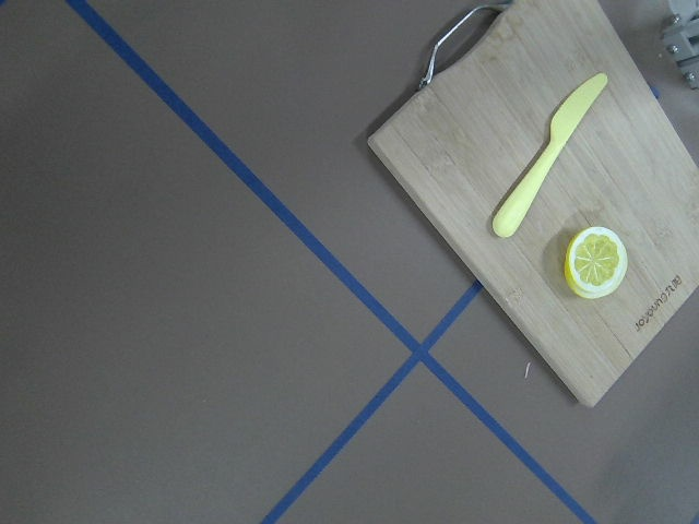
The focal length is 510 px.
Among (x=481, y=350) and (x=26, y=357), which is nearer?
(x=26, y=357)

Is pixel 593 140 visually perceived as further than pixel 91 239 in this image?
Yes

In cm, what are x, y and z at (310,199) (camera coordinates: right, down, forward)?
(-3.1, -5.2, 40.3)

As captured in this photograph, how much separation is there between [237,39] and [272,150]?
0.083 meters

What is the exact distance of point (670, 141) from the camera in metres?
0.481

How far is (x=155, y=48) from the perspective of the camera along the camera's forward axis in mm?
360

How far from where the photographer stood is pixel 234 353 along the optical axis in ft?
1.306

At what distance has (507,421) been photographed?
47.7cm

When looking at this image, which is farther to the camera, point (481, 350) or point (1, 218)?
point (481, 350)

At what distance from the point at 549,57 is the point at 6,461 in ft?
1.739

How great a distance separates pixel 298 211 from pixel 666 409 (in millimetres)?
440

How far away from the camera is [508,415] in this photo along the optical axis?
1.564 ft

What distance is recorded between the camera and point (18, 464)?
0.364 metres

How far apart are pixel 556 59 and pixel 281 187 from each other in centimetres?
26.2

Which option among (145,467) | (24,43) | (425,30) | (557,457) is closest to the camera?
(24,43)

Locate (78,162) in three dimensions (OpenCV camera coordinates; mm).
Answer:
(-190, -72, 354)

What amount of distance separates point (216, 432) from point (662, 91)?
511mm

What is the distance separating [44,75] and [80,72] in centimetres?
2.3

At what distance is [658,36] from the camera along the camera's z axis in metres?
0.479

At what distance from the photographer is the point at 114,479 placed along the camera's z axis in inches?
15.08

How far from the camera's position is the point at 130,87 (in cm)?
35.9

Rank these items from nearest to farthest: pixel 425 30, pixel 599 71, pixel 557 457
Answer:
pixel 425 30 → pixel 599 71 → pixel 557 457

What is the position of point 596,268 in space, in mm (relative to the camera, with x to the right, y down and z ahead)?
(217, 3, 447)
